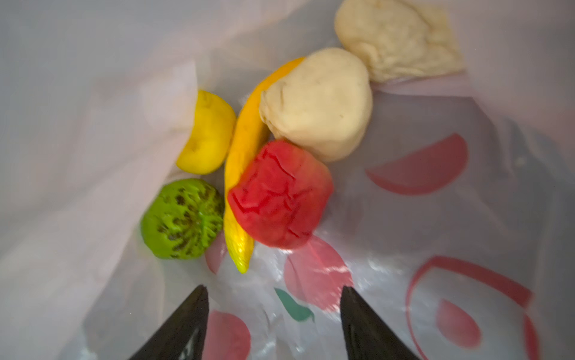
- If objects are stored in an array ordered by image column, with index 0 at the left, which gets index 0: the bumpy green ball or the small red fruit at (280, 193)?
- The bumpy green ball.
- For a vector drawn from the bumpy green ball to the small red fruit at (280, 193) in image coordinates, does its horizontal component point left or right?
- Right.
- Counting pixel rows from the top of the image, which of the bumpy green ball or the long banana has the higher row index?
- The bumpy green ball.
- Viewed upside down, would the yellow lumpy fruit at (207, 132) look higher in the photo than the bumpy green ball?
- No.
